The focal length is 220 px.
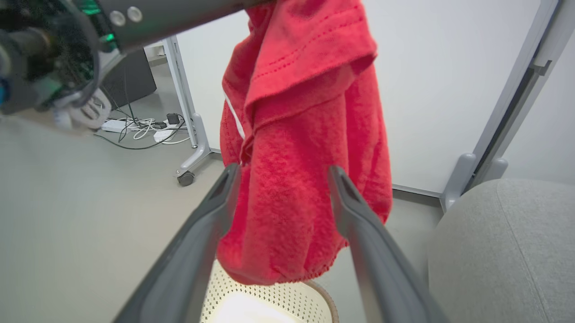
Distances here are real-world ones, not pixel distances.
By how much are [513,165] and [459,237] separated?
1.317 ft

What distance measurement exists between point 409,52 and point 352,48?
559 mm

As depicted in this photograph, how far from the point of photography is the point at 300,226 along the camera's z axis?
0.115 m

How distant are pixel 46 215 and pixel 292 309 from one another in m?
0.964

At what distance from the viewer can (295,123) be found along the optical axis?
0.344ft

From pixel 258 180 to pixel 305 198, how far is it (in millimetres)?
26

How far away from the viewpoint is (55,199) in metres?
0.841

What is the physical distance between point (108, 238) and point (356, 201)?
88.1cm

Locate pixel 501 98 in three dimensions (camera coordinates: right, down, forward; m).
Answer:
(0.518, -0.149, 0.502)

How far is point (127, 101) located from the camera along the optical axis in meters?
1.720

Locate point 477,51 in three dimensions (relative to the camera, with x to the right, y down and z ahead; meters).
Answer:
(0.434, -0.245, 0.472)

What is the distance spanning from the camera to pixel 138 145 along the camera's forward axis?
1.167 metres

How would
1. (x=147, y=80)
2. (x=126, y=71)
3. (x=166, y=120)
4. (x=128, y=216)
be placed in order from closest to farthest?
(x=128, y=216)
(x=166, y=120)
(x=126, y=71)
(x=147, y=80)

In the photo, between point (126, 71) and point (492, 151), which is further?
point (126, 71)

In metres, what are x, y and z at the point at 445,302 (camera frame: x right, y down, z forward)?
(0.259, 0.231, 0.340)

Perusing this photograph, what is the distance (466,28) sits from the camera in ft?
1.503

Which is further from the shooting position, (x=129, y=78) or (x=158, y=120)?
(x=129, y=78)

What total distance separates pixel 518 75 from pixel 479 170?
26.7 cm

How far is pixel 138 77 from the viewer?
1826 mm

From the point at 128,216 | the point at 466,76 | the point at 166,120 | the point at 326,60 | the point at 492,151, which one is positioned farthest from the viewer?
the point at 166,120

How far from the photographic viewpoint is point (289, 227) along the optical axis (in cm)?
11.5

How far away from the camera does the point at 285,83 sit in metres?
0.094

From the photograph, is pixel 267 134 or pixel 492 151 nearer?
pixel 267 134
